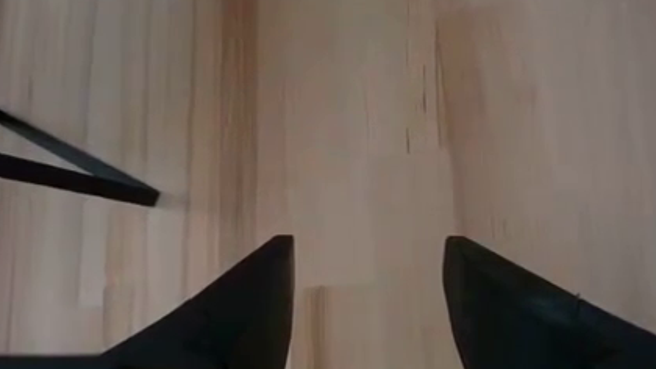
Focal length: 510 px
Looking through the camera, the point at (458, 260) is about ten centimetres away.
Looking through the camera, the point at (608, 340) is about six centimetres away.
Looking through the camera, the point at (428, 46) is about twenty-seven centimetres away.
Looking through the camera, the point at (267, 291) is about eight centimetres away.
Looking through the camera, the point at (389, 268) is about twenty-six centimetres away.
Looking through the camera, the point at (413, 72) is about twenty-seven centimetres away.
